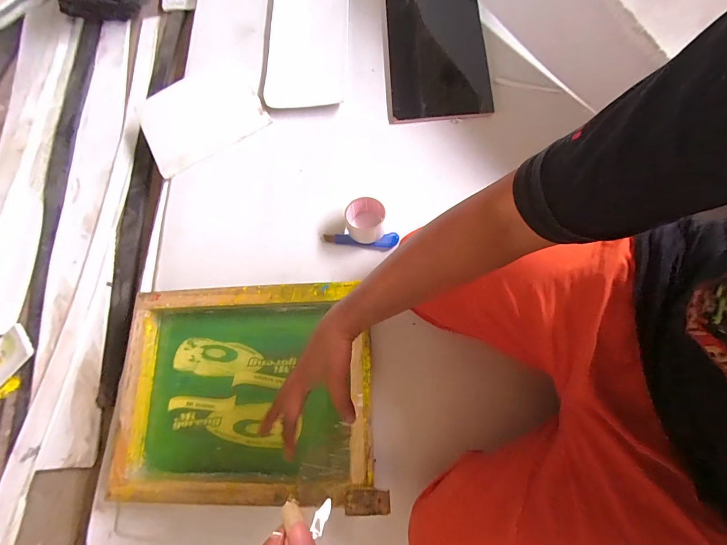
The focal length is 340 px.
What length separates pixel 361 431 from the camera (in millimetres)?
570

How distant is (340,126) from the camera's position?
0.761m

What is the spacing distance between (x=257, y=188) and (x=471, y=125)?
1.627 feet

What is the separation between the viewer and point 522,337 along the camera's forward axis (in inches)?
18.76

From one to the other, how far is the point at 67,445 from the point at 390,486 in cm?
64.7

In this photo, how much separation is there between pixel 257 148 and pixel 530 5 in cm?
62.5

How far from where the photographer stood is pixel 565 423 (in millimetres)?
434

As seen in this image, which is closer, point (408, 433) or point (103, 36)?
point (408, 433)

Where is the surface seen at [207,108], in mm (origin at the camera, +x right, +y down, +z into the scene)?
(-371, -390, 803)

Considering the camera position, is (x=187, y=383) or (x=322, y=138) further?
(x=322, y=138)

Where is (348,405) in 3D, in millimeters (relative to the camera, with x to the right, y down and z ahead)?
(-19, 167, 426)

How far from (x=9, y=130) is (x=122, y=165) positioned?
0.349m

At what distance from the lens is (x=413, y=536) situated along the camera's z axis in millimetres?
468

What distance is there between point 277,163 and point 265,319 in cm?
34.1

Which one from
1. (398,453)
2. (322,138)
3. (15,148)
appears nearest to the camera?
(398,453)

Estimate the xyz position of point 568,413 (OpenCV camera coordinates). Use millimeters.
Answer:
(263, 181, 433)

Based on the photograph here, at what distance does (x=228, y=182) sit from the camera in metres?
0.751

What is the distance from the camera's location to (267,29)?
0.841 m

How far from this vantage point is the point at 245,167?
0.747 meters

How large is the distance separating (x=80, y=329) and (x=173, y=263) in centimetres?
26.8

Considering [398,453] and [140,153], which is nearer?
[398,453]

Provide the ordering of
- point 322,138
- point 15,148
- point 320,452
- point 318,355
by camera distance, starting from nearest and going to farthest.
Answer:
point 318,355 → point 320,452 → point 322,138 → point 15,148

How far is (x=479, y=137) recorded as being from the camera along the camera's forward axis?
0.771m
